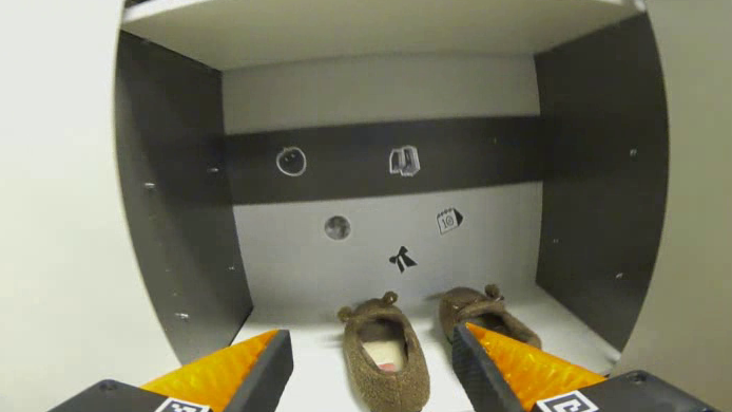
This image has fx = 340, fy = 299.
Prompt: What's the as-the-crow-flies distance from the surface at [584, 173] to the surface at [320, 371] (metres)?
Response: approximately 0.438 metres

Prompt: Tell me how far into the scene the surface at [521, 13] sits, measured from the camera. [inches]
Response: approximately 10.8 inches

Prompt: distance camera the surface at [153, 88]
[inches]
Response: approximately 10.7 inches

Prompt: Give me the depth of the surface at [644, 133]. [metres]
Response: approximately 0.247 metres

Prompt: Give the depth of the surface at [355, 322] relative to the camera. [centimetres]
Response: approximately 39.7 centimetres

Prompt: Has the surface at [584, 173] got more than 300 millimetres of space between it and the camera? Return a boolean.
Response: true

